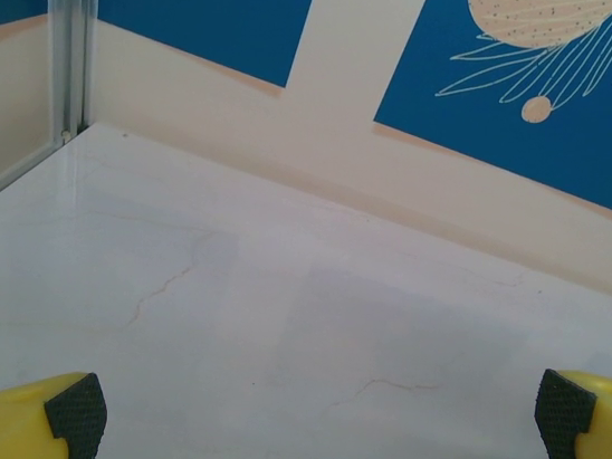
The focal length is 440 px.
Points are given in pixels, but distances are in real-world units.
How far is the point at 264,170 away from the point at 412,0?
290 mm

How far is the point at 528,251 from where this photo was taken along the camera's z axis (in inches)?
26.19

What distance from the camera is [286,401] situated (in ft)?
1.180

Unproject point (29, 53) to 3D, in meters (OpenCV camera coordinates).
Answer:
(-0.316, -0.201, 0.502)

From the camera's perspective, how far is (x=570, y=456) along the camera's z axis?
0.082 meters

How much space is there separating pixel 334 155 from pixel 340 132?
0.035m

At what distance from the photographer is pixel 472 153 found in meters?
0.592

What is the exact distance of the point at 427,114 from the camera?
1.868 feet

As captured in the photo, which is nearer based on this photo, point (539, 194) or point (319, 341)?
point (319, 341)

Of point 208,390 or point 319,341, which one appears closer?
point 208,390

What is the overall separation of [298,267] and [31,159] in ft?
1.177

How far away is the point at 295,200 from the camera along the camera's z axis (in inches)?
23.93

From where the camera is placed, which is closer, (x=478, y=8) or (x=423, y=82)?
(x=478, y=8)

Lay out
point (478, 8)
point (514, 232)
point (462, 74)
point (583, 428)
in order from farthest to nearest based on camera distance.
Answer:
point (514, 232) → point (462, 74) → point (478, 8) → point (583, 428)

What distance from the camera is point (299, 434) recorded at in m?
0.339

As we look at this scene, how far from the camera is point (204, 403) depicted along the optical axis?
336 millimetres

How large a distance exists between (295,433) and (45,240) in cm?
28.9

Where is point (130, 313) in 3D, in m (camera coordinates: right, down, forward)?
(-0.152, 0.072, 0.380)

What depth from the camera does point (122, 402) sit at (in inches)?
12.48

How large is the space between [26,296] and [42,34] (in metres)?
0.333

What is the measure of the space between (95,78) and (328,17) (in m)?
0.323

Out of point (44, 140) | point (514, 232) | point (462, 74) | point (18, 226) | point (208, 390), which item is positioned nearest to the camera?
point (208, 390)

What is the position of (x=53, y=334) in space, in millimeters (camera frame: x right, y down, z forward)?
(-197, 82, 342)
